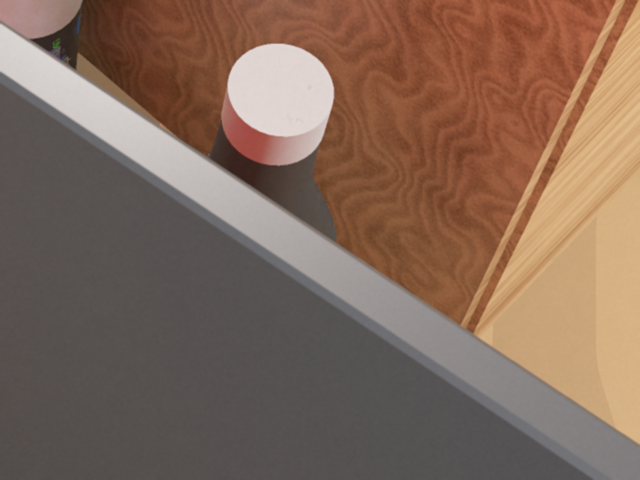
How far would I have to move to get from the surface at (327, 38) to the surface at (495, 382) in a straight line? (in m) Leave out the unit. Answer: 0.472
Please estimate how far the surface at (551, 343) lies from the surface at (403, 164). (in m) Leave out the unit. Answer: 0.128
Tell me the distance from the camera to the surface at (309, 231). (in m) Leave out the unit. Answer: 0.309
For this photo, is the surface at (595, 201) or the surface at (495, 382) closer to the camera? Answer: surface at (495, 382)
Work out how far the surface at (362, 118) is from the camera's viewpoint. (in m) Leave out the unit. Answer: 0.786
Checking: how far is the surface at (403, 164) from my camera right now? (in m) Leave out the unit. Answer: 0.788
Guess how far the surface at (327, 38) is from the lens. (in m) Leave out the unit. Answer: 0.766
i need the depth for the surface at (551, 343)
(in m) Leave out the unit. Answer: 0.880
